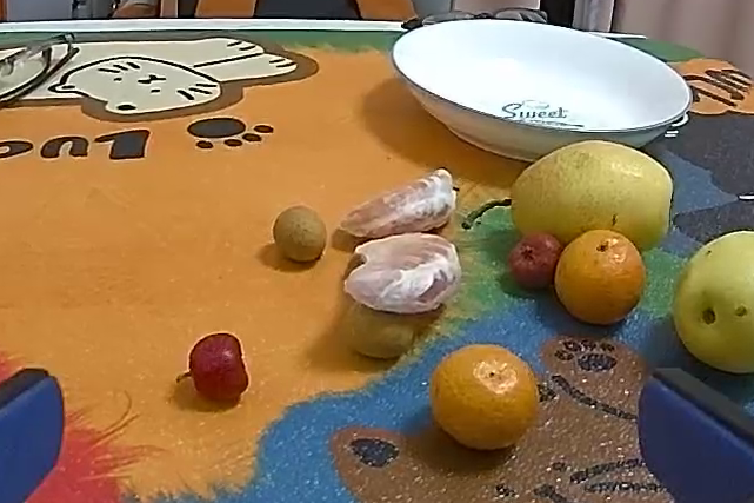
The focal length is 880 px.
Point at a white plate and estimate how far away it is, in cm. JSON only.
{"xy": [524, 91], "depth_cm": 61.4}
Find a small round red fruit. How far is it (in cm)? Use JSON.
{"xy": [217, 362], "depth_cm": 31.8}
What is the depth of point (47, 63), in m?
0.628
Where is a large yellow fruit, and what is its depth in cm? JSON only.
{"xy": [588, 186], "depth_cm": 40.0}
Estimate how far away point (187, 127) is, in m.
0.546
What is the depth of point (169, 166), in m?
0.499
